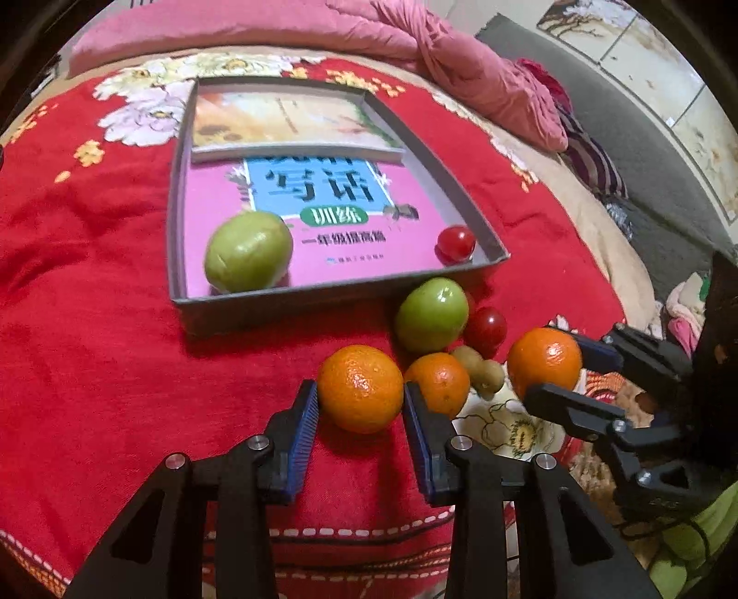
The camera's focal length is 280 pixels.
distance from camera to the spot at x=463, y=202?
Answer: The estimated depth of the spot at x=463, y=202 from the camera is 230 mm.
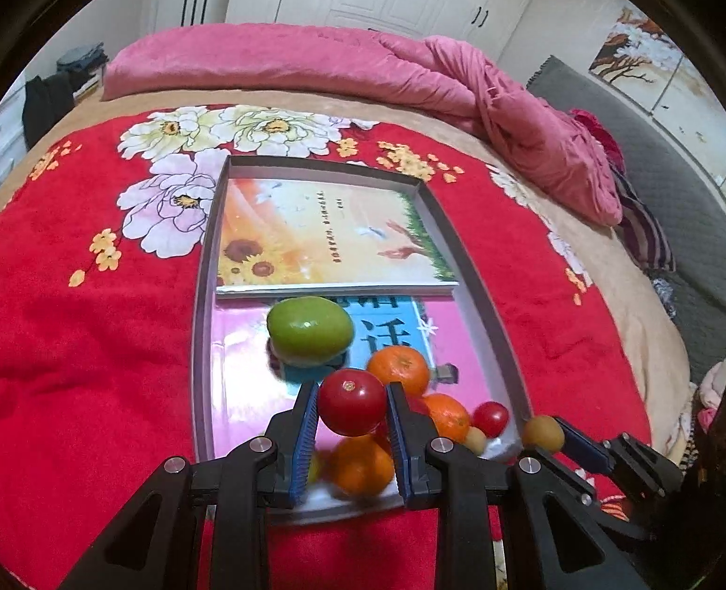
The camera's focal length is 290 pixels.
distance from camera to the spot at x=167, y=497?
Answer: The estimated depth of the spot at x=167, y=497 from the camera is 47 mm.
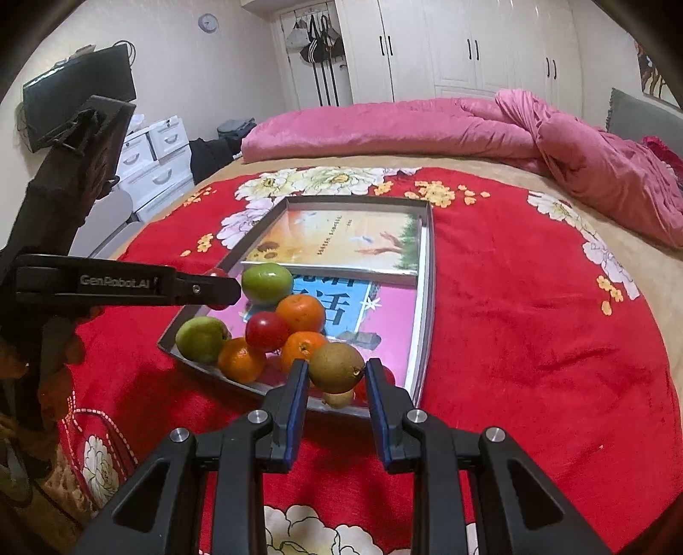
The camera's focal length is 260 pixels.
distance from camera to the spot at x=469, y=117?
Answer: The estimated depth of the spot at x=469, y=117 from the camera is 560 mm.
